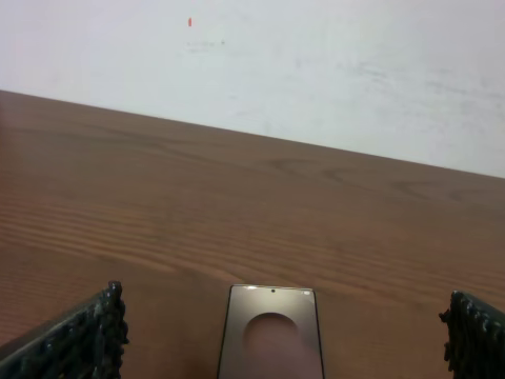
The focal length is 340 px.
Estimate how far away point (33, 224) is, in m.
0.335
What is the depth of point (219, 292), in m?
0.305
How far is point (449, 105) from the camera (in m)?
0.565
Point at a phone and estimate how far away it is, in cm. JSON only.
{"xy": [269, 351], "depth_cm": 26.5}
